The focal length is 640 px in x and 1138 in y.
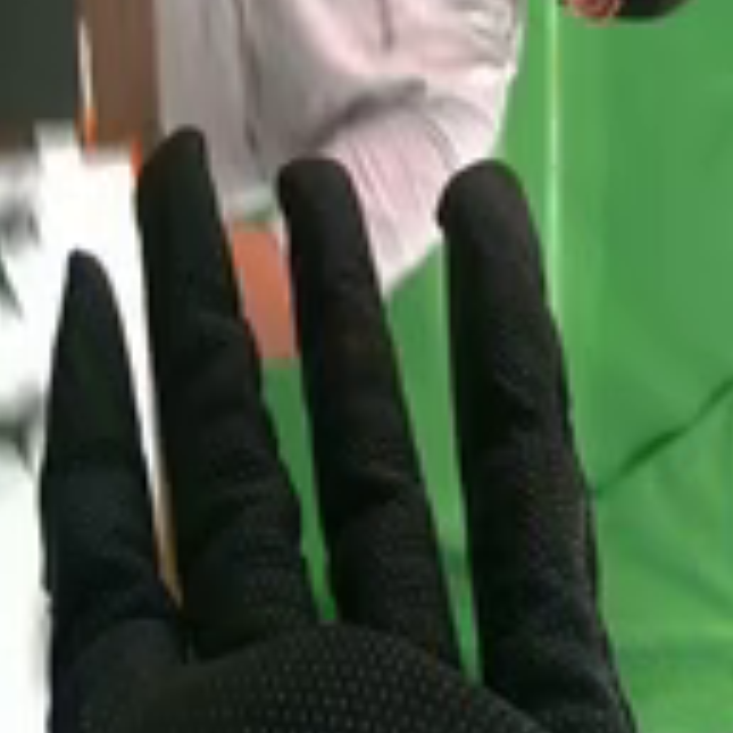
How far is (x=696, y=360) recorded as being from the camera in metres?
1.432

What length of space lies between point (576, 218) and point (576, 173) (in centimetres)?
5.5

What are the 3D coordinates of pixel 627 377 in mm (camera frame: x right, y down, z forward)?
(572, 13, 1431)

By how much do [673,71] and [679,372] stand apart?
1.216 ft

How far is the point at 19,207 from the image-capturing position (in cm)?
28.4

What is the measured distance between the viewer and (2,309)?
271 mm

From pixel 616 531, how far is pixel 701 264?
378 mm

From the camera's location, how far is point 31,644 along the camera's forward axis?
285mm

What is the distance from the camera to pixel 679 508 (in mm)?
1451

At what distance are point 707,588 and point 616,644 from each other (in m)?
0.212

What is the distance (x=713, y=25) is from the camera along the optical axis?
4.650 feet

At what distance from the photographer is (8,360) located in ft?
0.898

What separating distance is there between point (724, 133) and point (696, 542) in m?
0.513

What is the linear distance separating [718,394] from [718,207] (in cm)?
23.2

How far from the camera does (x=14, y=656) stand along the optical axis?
272 millimetres

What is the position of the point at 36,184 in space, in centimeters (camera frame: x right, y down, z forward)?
(-15.8, -4.9, 29.9)

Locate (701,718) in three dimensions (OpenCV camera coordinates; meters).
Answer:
(0.775, 0.459, 1.520)

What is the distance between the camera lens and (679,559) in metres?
1.463
